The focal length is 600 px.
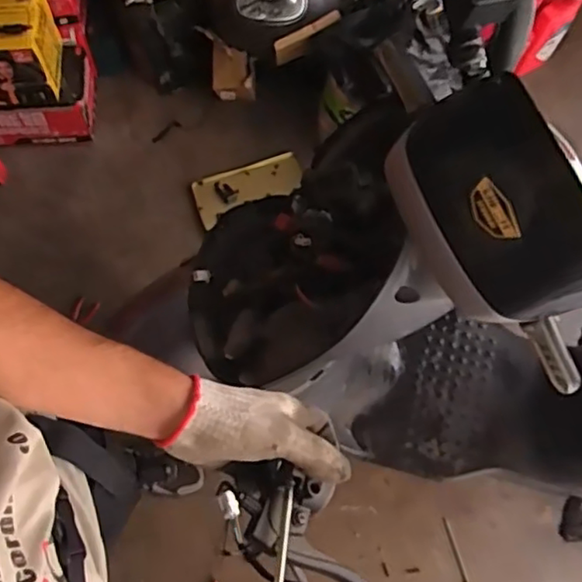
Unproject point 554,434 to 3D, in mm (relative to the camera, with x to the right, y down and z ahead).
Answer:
(460, 258, 1186)

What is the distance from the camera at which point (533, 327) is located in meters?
0.55

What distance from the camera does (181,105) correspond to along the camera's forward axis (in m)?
1.74

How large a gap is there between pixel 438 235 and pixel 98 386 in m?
0.30

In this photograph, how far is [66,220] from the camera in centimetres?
163.7

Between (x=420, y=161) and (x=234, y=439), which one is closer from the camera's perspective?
(x=234, y=439)

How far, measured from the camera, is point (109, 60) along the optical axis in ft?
5.43

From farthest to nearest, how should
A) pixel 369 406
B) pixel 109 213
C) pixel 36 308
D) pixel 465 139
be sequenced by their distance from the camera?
pixel 109 213
pixel 369 406
pixel 465 139
pixel 36 308

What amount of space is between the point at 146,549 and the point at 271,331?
0.86 m

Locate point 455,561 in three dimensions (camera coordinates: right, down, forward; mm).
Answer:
(353, 602, 1431)

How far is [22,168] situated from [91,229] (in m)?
0.27

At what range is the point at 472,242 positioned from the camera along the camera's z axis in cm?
59.0

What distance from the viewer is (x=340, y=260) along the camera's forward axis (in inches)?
27.05

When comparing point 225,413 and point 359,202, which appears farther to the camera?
point 359,202

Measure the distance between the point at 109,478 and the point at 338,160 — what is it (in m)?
0.48

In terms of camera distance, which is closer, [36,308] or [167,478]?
[36,308]

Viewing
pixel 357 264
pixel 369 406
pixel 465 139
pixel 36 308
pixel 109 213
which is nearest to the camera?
pixel 36 308

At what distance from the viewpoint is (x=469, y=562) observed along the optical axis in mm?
1429

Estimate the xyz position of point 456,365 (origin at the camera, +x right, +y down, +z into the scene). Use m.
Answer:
(0.312, 0.146, 1.254)

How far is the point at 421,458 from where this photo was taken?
1.19 meters

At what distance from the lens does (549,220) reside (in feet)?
1.86

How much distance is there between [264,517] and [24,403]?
191 millimetres

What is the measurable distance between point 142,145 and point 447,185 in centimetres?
129.9
